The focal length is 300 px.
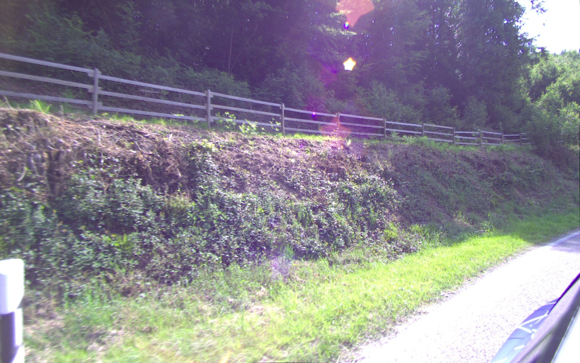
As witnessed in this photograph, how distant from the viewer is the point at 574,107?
36231 mm

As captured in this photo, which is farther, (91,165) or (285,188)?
(285,188)

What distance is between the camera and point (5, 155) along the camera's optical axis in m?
4.41

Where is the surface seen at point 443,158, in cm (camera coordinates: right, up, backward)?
(685, 80, -1303)

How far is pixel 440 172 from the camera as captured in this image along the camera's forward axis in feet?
38.6

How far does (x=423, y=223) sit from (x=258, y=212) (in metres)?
5.12

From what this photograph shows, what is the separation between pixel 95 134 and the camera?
17.9 ft

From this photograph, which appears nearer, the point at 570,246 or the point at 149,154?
the point at 149,154

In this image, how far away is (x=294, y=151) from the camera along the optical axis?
8925 mm

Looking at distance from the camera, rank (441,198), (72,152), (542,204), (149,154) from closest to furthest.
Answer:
(72,152) → (149,154) → (441,198) → (542,204)

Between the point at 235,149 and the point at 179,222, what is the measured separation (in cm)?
266

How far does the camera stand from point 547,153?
1901 centimetres

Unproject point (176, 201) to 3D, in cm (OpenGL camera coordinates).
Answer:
(-196, -41, -539)

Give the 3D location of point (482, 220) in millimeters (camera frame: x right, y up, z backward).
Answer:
(6633, -1390, -10132)

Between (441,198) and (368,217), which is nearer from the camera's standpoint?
(368,217)

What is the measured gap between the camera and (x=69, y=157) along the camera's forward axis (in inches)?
186

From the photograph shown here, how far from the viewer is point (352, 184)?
868cm

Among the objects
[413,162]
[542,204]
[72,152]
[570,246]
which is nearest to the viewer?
[72,152]

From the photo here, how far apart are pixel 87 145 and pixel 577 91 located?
54.5 meters

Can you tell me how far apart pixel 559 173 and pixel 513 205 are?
27.0 feet

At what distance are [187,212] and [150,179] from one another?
945mm

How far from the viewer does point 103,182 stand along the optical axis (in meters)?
5.00

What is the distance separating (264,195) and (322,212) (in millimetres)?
1532
